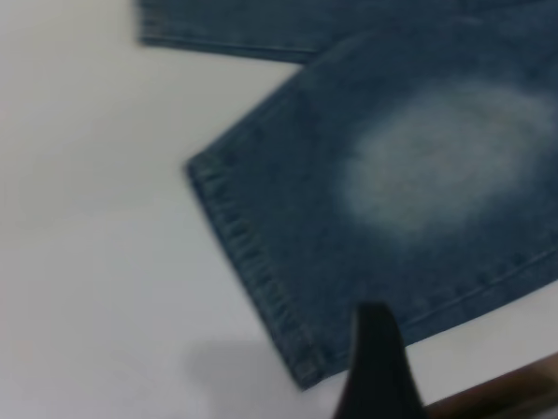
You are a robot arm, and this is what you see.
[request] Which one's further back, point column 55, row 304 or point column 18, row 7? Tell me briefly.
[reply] Point column 18, row 7 sits farther back.
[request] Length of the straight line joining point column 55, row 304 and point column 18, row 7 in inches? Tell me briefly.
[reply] Best guess: 9.6 in.
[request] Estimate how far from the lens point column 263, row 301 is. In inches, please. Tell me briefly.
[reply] The depth is 14.9 in.
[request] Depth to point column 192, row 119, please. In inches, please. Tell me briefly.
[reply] About 16.4 in.
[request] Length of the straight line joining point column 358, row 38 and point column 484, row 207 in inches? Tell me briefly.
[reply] The distance is about 5.9 in.
